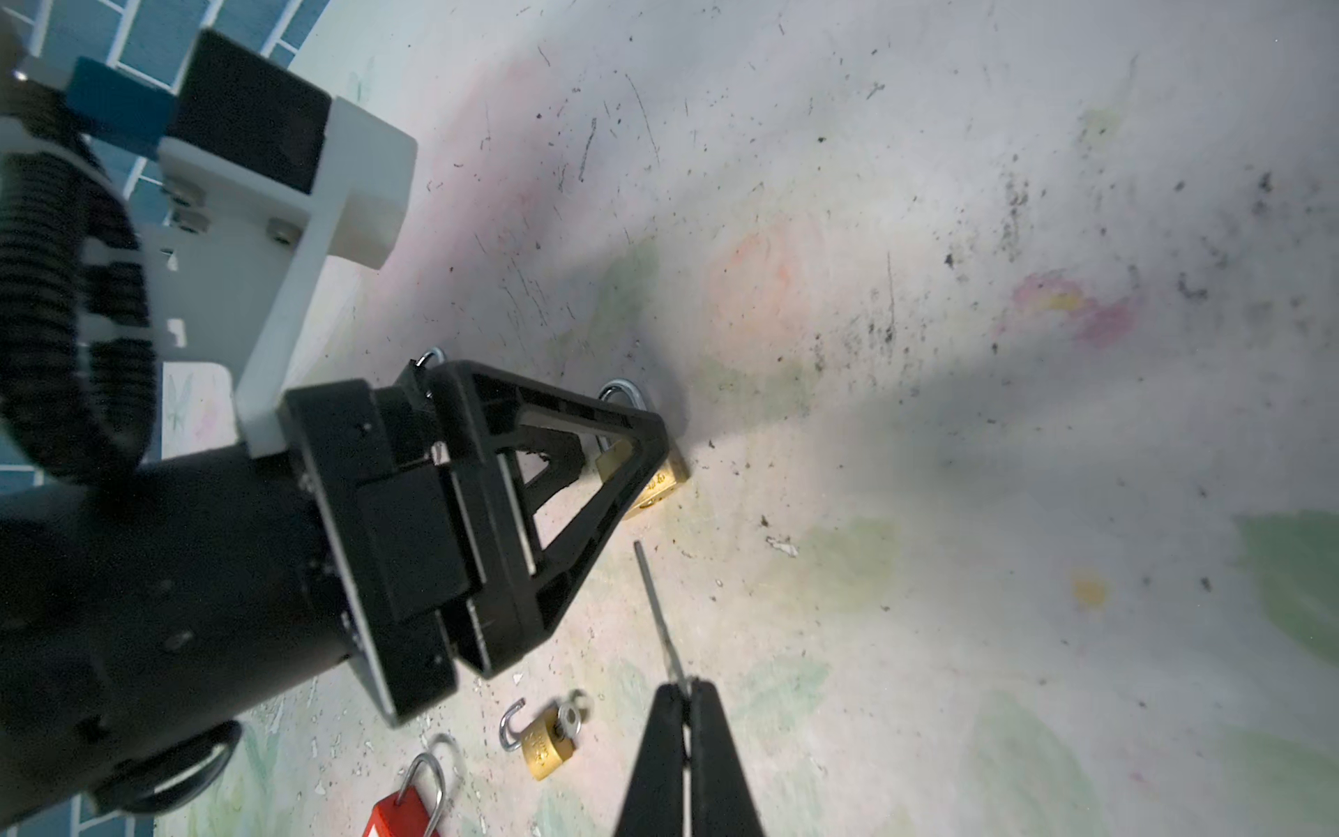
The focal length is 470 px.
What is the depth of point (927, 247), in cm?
14.6
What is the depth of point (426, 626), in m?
0.094
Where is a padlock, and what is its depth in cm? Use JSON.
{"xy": [546, 742], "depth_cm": 20.3}
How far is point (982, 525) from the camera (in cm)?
13.4
